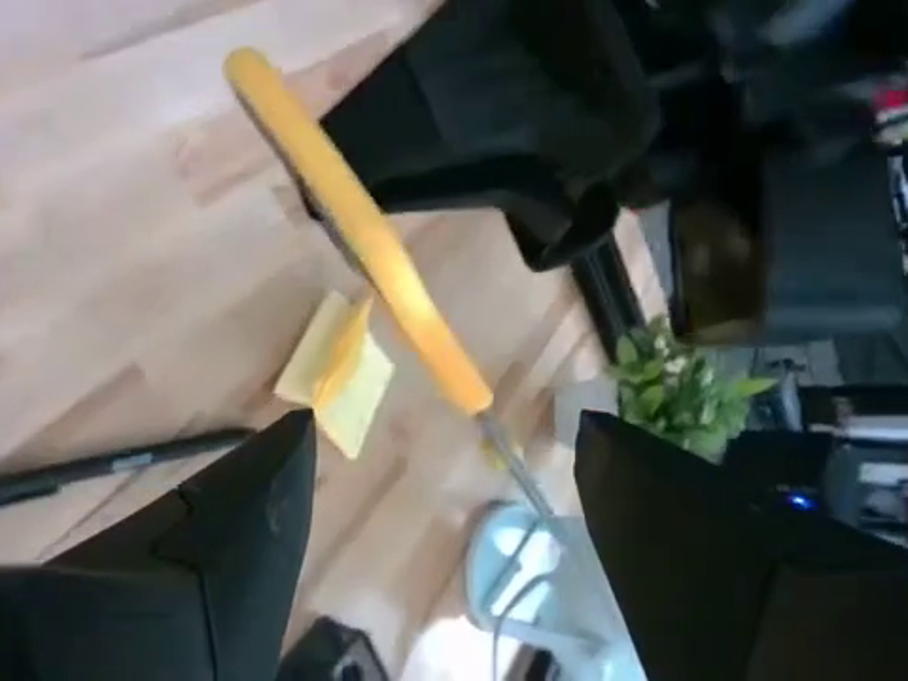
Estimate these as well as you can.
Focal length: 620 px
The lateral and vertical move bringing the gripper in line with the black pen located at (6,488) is 175 mm to the left and 94 mm down.
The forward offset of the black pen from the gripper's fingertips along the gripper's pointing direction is 119 mm.
